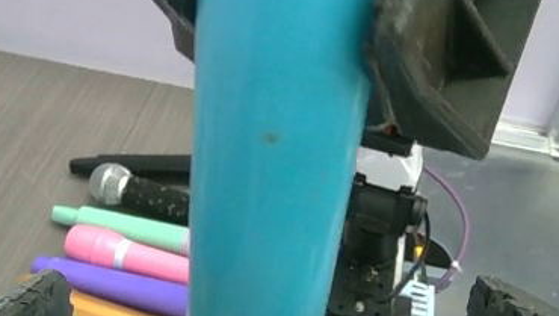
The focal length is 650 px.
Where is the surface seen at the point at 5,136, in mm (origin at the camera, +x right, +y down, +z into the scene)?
(-369, -28, 882)

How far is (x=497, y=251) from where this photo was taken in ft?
2.619

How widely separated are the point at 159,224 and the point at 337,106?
660mm

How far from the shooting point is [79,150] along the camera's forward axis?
2.869 feet

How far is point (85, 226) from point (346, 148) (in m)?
0.660

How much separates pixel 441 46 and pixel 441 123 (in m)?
0.019

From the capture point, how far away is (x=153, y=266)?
706mm

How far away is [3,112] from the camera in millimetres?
919

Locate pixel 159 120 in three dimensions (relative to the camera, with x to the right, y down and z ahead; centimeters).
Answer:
(-17.0, -5.2, 93.3)

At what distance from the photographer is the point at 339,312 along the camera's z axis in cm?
70.2

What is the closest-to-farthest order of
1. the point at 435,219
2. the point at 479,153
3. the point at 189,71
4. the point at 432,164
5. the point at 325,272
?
the point at 325,272
the point at 479,153
the point at 435,219
the point at 432,164
the point at 189,71

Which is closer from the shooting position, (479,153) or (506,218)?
(479,153)

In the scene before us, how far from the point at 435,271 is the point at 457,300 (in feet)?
0.145

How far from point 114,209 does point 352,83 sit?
28.37 inches

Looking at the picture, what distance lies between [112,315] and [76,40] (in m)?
0.535

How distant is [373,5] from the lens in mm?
99

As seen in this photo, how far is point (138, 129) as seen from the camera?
91.4 centimetres

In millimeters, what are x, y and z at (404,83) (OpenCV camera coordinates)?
(22, -13, 118)

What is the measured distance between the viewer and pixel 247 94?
0.110 meters

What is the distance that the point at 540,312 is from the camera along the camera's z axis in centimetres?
11.1

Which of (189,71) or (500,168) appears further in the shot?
(189,71)

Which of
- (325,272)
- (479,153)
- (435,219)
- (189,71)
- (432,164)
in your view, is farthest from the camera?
(189,71)

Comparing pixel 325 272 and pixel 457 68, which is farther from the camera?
pixel 457 68
